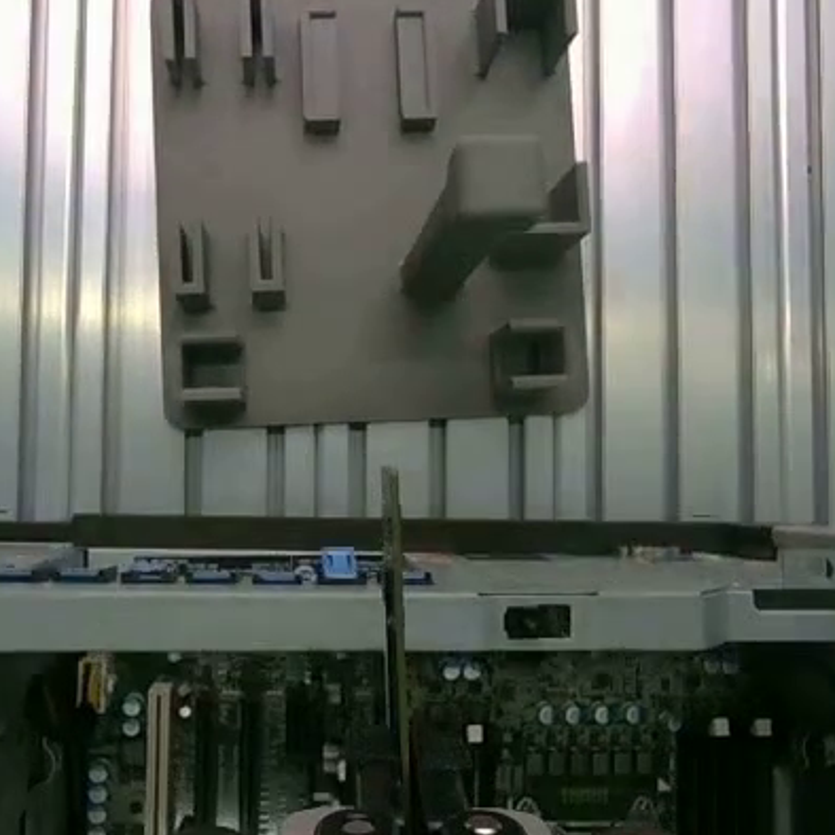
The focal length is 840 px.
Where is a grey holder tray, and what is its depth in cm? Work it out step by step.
Position in the image: (376, 187)
Opposite edges: (159, 204), (588, 187)
Span in the image = sqrt((588 - 159)^2 + (204 - 187)^2) = 429 px
Actual span: about 20.2 cm
Distance from the camera = focal length * actual span / span in the image = 840 * 20.2 / 429 = 39.6 cm
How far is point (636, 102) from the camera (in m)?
0.429
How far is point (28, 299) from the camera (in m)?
0.405
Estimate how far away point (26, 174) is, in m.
0.407
